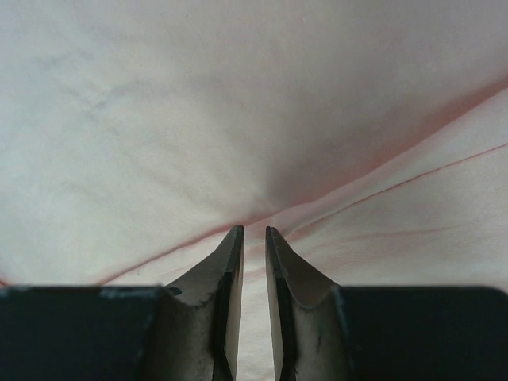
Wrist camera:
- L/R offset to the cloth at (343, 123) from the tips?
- 1.5 in to the right
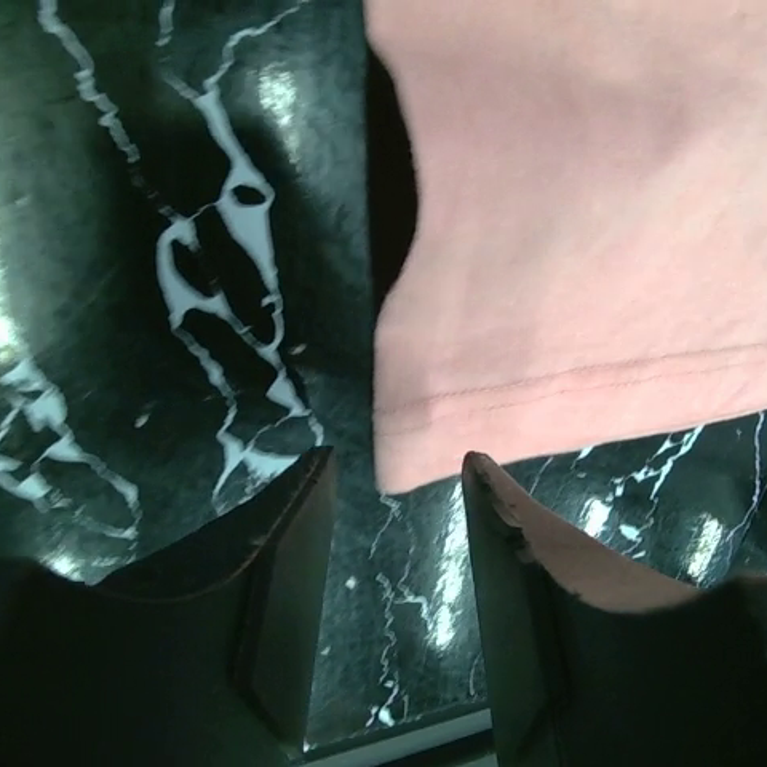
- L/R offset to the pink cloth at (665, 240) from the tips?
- 2.9 in to the right
